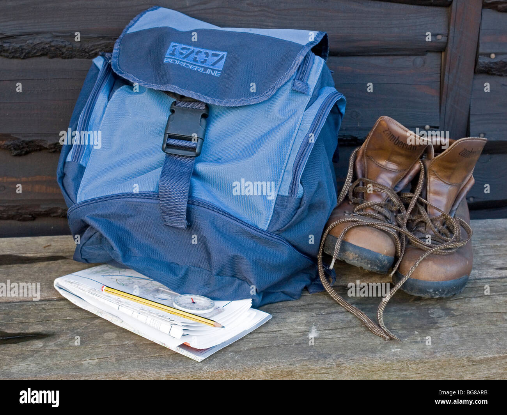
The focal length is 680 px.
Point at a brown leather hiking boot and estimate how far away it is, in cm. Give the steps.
Position in the image: (440, 224)
Edge pixels: (426, 296), (460, 139)
Apparent size = sqrt((460 - 426)^2 + (296 - 139)^2) = 161 px
Real size ≈ 22.6 cm
Depth = focal length * real size / apparent size = 680 * 22.6 / 161 = 95.5 cm
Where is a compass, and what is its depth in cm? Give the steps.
Position in the image: (194, 303)
Edge pixels: (172, 301), (214, 306)
Apparent size = sqrt((214 - 172)^2 + (306 - 301)^2) = 42 px
Real size ≈ 5.4 cm
Depth = focal length * real size / apparent size = 680 * 5.4 / 42 = 87.4 cm
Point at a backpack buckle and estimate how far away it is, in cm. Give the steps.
Position in the image: (185, 128)
Edge pixels: (177, 154), (194, 101)
Apparent size = sqrt((194 - 177)^2 + (154 - 101)^2) = 56 px
Real size ≈ 7.7 cm
Depth = focal length * real size / apparent size = 680 * 7.7 / 56 = 93.5 cm
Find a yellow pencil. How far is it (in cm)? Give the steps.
Position in the image: (162, 306)
Edge pixels: (101, 287), (224, 327)
Apparent size = sqrt((224 - 101)^2 + (327 - 287)^2) = 129 px
Real size ≈ 16.5 cm
Depth = focal length * real size / apparent size = 680 * 16.5 / 129 = 87.0 cm
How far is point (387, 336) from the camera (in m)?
0.87
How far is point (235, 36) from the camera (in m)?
1.00
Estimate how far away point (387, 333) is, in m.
0.87
